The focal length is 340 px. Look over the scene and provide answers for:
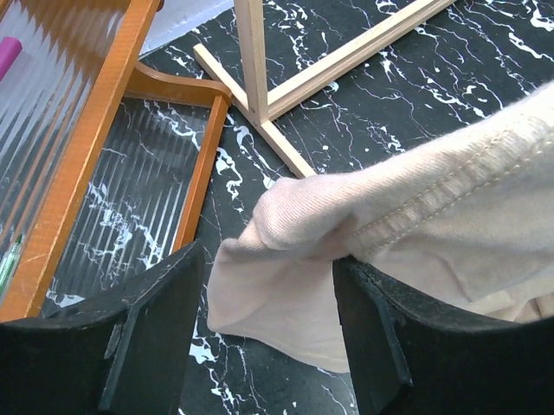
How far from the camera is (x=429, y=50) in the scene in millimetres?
448

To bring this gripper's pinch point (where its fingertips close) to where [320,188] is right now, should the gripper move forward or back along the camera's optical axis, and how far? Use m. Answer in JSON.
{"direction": "back", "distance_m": 0.034}

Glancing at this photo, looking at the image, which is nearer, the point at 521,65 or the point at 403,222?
the point at 403,222

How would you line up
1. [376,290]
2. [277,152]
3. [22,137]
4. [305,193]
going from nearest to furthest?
1. [376,290]
2. [305,193]
3. [22,137]
4. [277,152]

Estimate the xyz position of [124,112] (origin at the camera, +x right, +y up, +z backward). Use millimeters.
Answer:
(-185, 123, -426)

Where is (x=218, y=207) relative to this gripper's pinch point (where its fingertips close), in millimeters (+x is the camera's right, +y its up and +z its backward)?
(-56, 22, -232)

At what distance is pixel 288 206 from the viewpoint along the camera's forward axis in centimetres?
11.8

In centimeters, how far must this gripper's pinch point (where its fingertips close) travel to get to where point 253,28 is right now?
19.7

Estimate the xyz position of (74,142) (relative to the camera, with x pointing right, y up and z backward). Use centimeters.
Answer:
(-13.5, 4.6, -23.0)

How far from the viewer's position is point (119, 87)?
0.246 m

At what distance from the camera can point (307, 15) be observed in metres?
0.473

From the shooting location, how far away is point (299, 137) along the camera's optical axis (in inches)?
16.07

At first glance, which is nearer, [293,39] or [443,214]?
[443,214]

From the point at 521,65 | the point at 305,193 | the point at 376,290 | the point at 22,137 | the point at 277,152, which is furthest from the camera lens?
the point at 521,65

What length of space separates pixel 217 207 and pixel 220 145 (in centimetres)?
7.8

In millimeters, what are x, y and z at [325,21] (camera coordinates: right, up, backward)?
(77, 263, -469)

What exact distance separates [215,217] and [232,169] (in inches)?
2.41

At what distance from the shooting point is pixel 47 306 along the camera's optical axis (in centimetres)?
34.8

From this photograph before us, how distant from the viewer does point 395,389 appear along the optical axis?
0.073m

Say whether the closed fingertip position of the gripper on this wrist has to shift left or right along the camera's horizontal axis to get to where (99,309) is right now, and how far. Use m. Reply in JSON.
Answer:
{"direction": "left", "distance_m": 0.037}

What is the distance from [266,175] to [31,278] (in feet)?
0.820

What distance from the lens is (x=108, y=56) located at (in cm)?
25.5

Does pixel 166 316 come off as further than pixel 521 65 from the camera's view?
No

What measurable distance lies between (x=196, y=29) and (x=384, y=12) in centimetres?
26.4

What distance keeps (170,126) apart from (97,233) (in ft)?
0.502

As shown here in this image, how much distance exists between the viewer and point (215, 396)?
319 millimetres

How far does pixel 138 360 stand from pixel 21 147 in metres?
0.233
